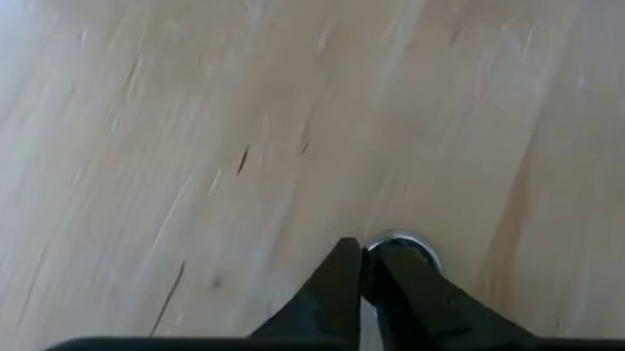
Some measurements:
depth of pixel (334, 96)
about 9.8 cm
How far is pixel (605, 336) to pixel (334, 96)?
about 8.3 cm
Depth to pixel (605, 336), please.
about 8.5 cm
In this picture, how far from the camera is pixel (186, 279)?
about 9.5 cm
